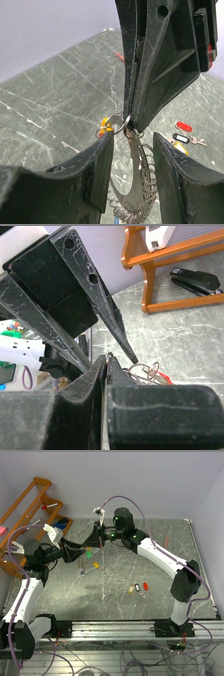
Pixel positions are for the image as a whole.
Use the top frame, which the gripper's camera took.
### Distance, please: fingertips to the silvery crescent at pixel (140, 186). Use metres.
Close to 0.040 m.

